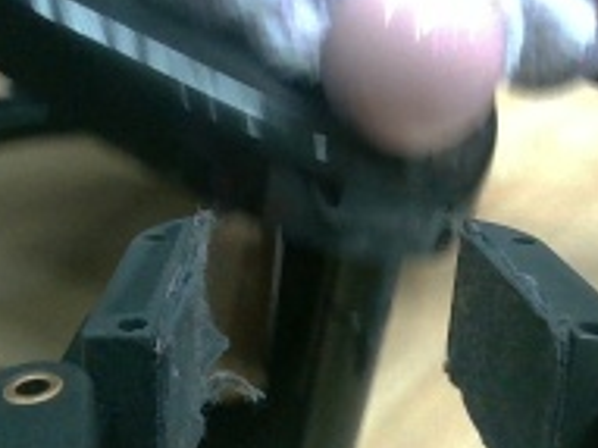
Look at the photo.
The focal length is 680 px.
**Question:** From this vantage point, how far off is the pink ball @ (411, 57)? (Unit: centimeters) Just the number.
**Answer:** 10.8

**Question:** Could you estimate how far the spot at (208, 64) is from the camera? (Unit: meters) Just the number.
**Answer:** 0.119

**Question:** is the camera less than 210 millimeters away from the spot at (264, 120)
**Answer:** yep

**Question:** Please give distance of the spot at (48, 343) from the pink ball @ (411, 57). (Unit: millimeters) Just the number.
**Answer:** 172

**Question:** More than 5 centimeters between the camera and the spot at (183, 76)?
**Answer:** yep

